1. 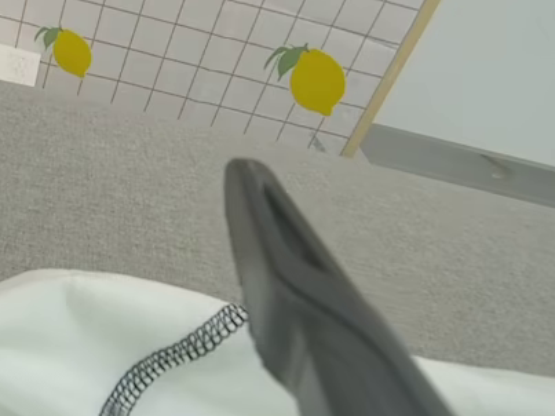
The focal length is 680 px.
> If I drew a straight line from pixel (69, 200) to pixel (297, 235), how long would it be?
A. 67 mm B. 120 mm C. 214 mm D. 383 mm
C
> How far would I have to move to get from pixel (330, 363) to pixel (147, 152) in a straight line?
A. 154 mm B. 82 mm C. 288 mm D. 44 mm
C
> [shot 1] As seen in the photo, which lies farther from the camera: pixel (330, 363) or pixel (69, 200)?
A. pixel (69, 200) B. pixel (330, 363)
A
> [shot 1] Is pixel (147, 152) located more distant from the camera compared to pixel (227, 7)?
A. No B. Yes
A
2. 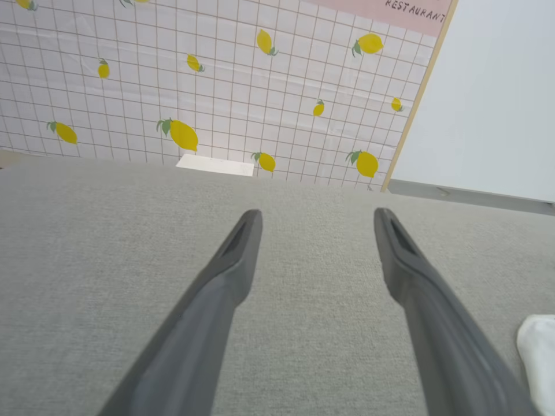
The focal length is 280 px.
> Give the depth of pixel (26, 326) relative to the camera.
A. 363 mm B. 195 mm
B
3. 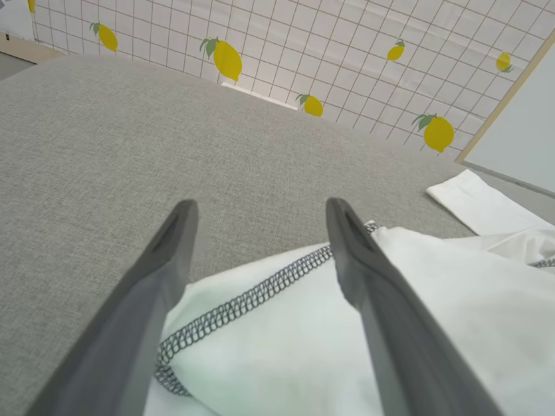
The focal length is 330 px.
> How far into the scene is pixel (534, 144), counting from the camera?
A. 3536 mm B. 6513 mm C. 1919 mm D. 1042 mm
D
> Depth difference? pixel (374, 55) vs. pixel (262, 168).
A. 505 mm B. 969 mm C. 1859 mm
A
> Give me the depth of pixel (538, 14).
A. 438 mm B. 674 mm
B
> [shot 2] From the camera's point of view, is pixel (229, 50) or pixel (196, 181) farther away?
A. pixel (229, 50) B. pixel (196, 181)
A
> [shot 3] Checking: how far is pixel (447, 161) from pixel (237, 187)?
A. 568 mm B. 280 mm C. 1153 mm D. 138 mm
B
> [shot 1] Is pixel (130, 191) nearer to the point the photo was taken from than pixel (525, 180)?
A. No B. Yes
B
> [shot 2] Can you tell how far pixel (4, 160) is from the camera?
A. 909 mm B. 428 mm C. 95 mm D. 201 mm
A
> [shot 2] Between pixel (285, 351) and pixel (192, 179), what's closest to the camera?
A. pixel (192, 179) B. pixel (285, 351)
B
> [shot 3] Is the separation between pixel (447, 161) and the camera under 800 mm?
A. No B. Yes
B
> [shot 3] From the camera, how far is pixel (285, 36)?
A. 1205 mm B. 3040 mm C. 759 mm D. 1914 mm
C
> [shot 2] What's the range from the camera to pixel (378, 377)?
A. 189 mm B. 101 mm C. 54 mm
A
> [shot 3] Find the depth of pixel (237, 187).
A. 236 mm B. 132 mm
A
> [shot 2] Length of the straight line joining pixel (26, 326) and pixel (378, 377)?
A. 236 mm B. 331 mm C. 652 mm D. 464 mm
A
